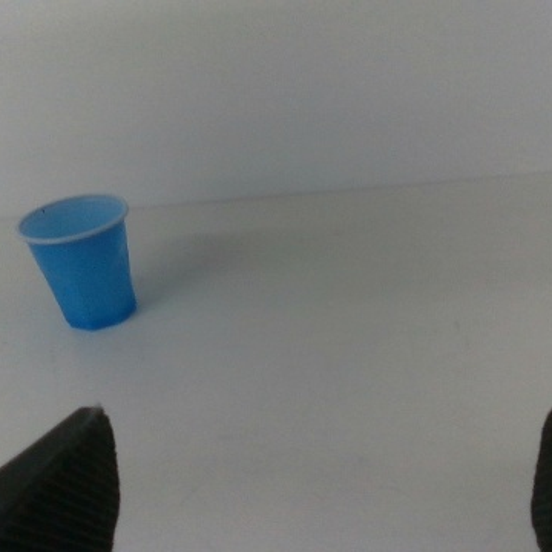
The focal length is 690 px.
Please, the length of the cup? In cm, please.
9.3 cm

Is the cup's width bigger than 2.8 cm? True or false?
True

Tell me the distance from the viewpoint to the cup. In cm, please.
44.2 cm

